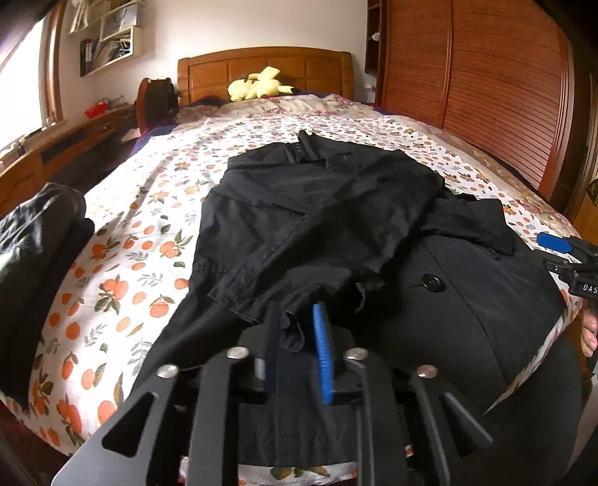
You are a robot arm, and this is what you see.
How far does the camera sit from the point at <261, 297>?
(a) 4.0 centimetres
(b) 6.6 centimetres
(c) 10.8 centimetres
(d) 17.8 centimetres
d
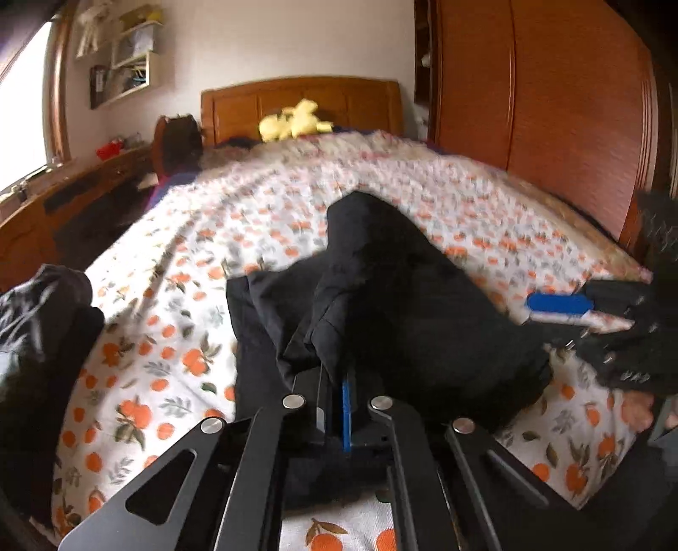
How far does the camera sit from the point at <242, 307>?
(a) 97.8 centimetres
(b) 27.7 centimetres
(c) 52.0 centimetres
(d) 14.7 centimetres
b
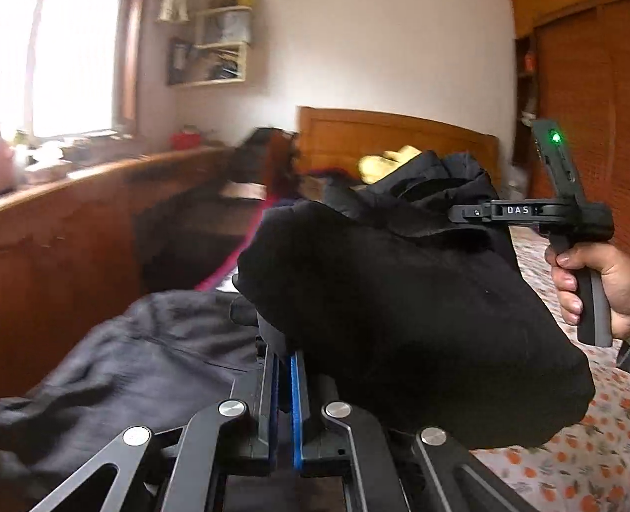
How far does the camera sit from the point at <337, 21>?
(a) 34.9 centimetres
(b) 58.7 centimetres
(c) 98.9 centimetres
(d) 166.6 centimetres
d
